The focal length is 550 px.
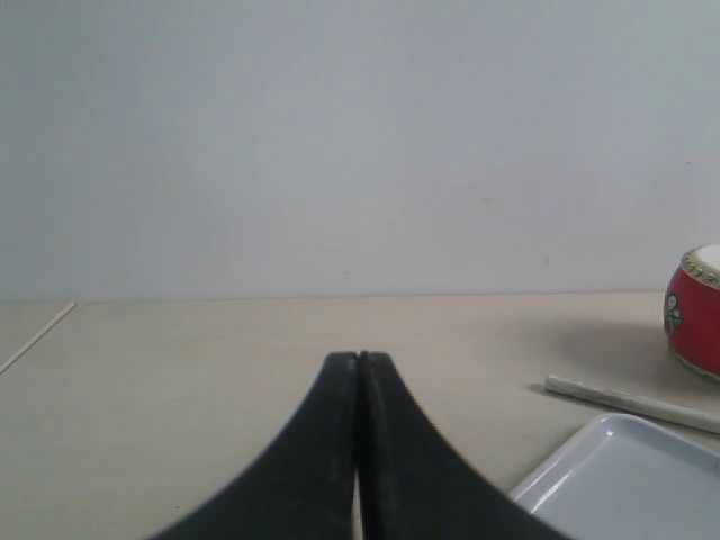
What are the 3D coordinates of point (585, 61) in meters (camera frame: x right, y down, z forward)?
(0.249, -0.201, 0.612)

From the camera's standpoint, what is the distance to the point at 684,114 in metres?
0.633

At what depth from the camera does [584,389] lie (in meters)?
0.508

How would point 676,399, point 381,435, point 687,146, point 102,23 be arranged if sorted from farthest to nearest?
point 687,146, point 102,23, point 676,399, point 381,435

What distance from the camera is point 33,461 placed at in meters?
0.445

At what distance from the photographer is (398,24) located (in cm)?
59.7

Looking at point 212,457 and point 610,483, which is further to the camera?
point 212,457

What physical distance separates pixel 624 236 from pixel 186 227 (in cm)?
54.2

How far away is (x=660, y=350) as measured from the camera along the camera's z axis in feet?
1.899

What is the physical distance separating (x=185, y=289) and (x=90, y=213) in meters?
0.145

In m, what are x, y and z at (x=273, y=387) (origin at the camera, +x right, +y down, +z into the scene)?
(-0.080, 0.136, 0.531)

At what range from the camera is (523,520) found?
0.206 ft

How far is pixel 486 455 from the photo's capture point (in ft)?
1.430

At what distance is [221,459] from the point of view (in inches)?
17.32

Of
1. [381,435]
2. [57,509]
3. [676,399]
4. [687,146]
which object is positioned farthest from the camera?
[687,146]

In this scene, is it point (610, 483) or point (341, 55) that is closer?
point (610, 483)

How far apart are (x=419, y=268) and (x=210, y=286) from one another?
26.9 cm

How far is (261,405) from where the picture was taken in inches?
19.85

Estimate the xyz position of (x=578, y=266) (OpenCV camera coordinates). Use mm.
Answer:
(280, 26, 705)

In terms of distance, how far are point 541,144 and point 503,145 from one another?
0.044m

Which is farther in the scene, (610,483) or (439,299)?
(439,299)

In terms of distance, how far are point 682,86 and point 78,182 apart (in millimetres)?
702

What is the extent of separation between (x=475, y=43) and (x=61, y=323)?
58.3 centimetres
